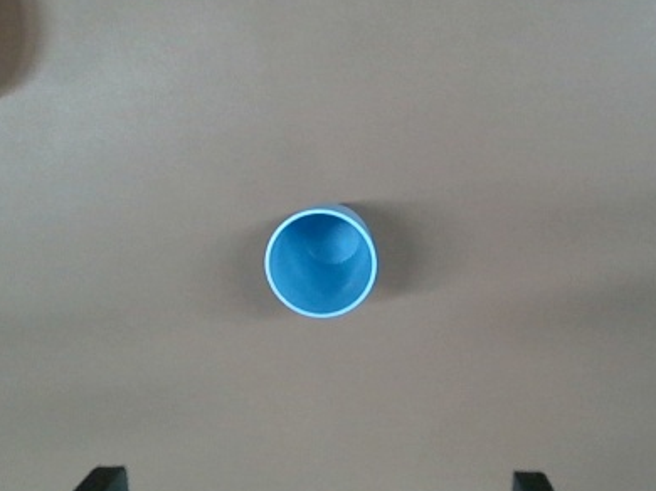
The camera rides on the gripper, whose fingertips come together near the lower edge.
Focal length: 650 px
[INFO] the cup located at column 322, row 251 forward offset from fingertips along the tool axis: 40.6cm
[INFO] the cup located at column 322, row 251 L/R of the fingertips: left
